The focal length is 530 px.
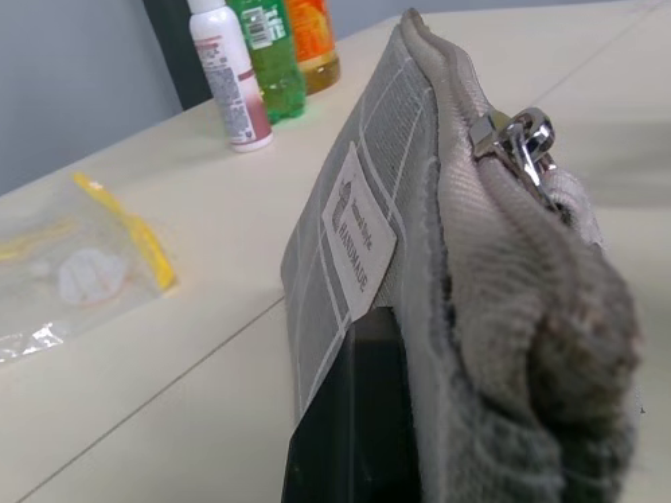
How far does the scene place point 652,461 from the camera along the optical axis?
13.6 centimetres

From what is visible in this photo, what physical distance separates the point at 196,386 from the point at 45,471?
63mm

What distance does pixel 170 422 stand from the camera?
206 millimetres

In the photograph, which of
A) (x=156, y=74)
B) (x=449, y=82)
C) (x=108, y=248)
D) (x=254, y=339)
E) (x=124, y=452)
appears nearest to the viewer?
(x=449, y=82)

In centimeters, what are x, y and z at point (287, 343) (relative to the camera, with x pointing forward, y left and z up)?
(23.2, 2.1, -4.0)

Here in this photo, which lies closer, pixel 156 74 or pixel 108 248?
pixel 108 248

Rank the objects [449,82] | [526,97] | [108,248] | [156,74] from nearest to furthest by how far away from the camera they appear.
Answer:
[449,82] → [108,248] → [526,97] → [156,74]

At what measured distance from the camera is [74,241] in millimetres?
355

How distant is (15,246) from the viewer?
37.3 cm

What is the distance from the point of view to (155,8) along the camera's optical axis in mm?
869

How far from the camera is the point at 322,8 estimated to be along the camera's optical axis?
21.66 inches

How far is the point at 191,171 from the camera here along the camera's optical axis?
0.451m

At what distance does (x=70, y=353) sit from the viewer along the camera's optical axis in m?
0.263

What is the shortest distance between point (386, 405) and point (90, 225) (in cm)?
35.4

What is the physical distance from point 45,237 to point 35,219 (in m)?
0.049

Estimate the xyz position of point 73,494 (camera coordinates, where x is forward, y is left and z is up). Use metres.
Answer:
(0.185, 0.093, -0.086)

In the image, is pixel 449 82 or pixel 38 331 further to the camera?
pixel 38 331

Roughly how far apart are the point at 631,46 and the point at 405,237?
0.476 meters

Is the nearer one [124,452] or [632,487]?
[632,487]

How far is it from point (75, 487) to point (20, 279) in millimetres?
185

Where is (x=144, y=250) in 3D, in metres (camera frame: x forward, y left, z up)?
(0.322, 0.114, 0.000)

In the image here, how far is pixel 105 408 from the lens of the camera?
8.74 inches

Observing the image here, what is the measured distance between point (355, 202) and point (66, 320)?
0.210m
